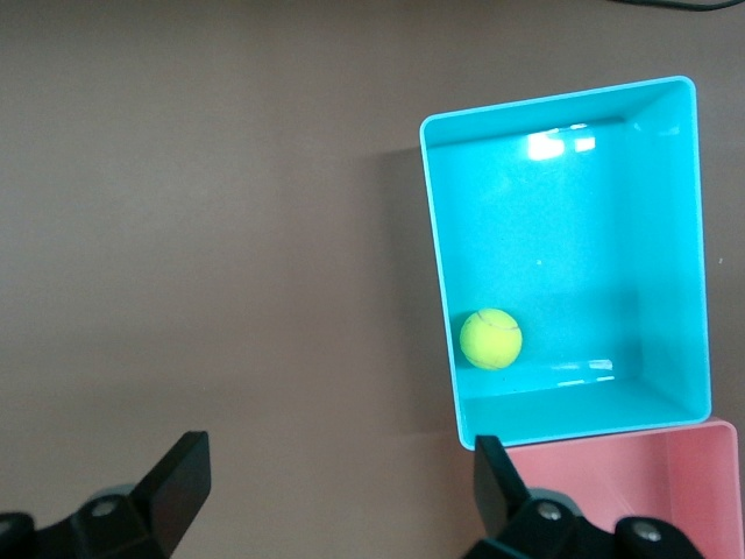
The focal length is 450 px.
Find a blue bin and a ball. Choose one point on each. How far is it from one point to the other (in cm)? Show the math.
Blue bin: pixel (559, 104), depth ~ 40.2 cm
Ball: pixel (489, 338), depth ~ 46.1 cm
Difference in the image plane ~ 22.3 cm
Depth difference = 46.1 - 40.2 = 5.9 cm
Distance = sqrt(difference in the image plane**2 + depth difference**2) = sqrt(22.3**2 + 5.9**2) = 23.1 cm
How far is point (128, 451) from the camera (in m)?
0.555
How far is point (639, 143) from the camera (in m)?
0.465
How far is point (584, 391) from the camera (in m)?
0.506
